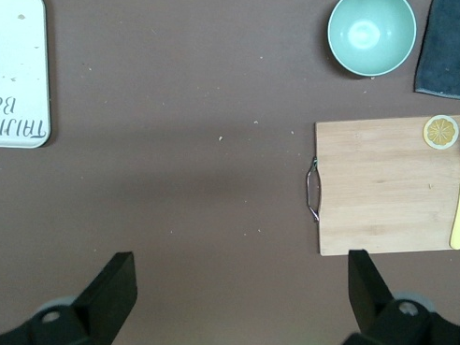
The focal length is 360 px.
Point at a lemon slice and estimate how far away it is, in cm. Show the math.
Pixel: (442, 132)
Edge pixels: (424, 132), (458, 132)
Size in the image = 458 - 424 = 34 px
True size: about 5.8 cm
Depth = focal length * true size / size in the image = 360 * 5.8 / 34 = 61.4 cm
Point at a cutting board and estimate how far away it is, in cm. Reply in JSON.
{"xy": [390, 188], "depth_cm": 61.3}
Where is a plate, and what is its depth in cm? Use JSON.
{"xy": [7, 114], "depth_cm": 61.4}
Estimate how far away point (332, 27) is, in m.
0.56
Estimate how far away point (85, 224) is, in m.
0.64
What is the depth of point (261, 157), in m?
0.62
